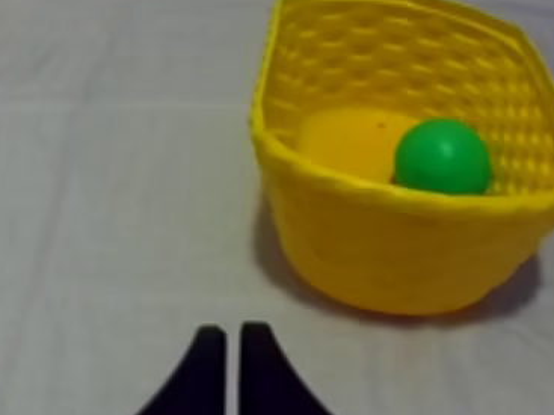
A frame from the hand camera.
Can you tell how far the basket at (412, 248) is from the camera, in metres? Leave out the unit. 0.264
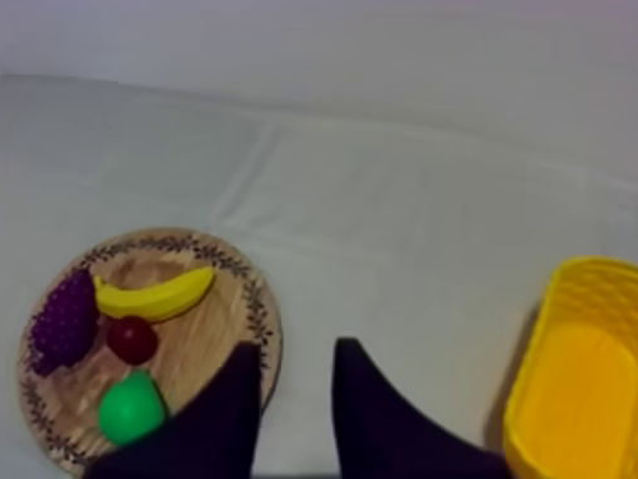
Can you tell how far the yellow basket at (600, 384) is from the camera, in metres? Leave out the unit. 0.421
